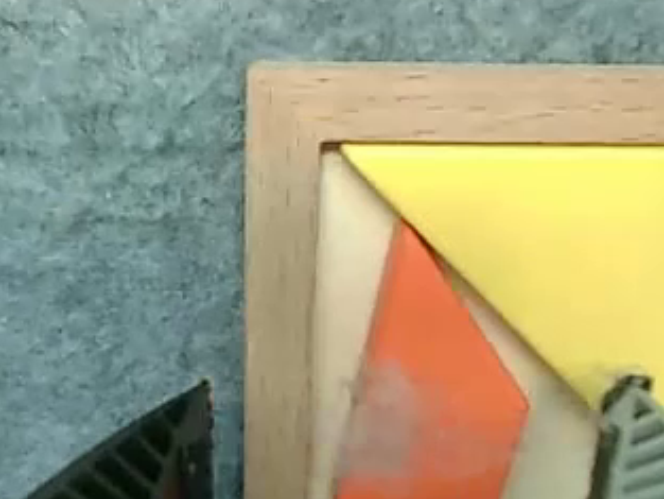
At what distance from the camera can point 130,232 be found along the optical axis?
143 millimetres

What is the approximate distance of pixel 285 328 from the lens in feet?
0.47

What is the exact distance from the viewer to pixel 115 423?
0.506 feet

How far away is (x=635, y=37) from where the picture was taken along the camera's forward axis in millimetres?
138

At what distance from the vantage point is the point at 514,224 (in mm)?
137

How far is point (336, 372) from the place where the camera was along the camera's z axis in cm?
15.0

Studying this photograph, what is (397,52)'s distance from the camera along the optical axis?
0.447ft

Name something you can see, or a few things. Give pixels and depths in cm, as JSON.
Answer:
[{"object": "orange parallelogram", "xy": [433, 423], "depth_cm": 14.8}]

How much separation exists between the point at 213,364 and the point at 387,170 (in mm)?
43

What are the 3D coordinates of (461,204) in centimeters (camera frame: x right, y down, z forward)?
(1.8, -0.6, 13.6)

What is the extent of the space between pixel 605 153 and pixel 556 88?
0.038 ft

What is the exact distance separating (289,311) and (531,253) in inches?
1.41

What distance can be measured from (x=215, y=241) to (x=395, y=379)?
0.03 m

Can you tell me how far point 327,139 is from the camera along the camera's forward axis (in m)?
0.13

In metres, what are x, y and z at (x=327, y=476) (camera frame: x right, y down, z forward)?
(-0.001, 0.037, 0.156)

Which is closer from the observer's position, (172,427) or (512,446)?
(172,427)

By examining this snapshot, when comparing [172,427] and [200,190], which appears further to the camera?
[200,190]
